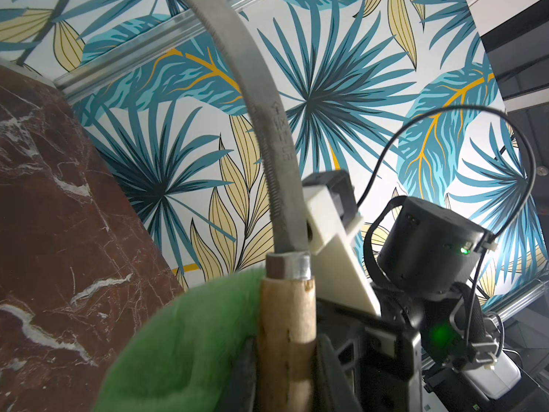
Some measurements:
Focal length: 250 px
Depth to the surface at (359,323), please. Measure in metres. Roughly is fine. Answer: 0.14
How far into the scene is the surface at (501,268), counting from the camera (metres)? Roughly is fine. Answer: 0.72
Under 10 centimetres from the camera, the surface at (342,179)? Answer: no
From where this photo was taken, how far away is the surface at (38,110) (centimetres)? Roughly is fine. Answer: 41
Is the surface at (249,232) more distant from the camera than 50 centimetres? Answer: yes
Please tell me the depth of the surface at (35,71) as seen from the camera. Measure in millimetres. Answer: 480
